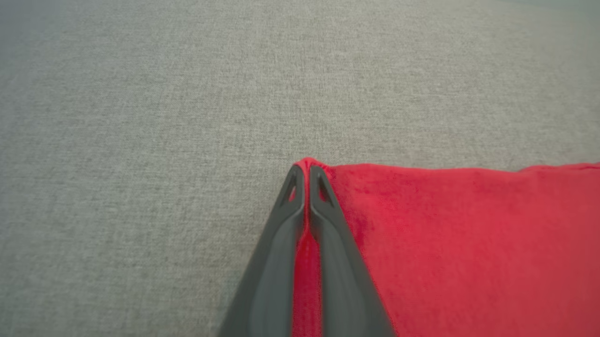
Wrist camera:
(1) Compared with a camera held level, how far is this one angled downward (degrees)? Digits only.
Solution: 65
